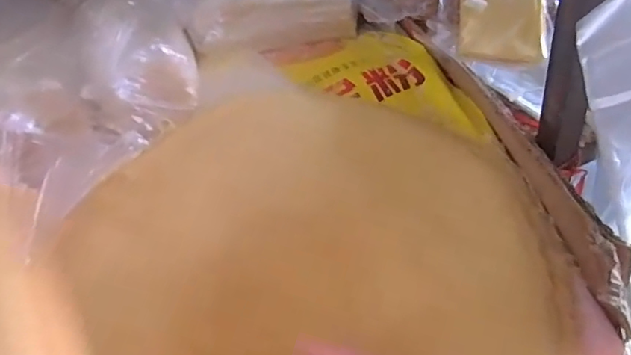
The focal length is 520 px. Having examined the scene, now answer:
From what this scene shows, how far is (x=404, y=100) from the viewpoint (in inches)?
29.70

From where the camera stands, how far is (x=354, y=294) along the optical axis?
0.59 metres

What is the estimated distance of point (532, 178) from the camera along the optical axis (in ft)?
2.04

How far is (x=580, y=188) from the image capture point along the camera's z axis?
0.60 m

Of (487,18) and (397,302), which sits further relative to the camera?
(487,18)

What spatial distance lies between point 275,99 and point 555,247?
0.42 metres

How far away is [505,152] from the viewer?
65.6 centimetres

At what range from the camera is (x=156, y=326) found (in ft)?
1.91

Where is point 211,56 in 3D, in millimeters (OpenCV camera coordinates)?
(-159, -195, 853)

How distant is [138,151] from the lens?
76.7 centimetres

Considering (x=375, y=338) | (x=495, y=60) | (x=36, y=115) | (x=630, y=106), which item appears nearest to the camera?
(x=630, y=106)

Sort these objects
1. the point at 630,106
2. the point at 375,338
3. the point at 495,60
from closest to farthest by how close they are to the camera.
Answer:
the point at 630,106 → the point at 375,338 → the point at 495,60

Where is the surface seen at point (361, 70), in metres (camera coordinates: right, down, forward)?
(0.074, -0.168, 0.806)

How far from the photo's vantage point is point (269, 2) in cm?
79.4

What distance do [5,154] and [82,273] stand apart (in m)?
0.20

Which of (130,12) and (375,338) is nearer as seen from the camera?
(375,338)

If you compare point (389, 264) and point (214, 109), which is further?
point (214, 109)

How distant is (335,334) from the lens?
22.44 inches

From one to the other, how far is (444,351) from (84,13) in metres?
0.64

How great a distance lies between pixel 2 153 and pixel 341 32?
489 millimetres

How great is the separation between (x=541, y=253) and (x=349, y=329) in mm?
222

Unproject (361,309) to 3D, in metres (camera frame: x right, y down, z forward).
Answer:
(0.054, 0.138, 0.580)

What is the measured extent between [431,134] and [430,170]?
0.212ft
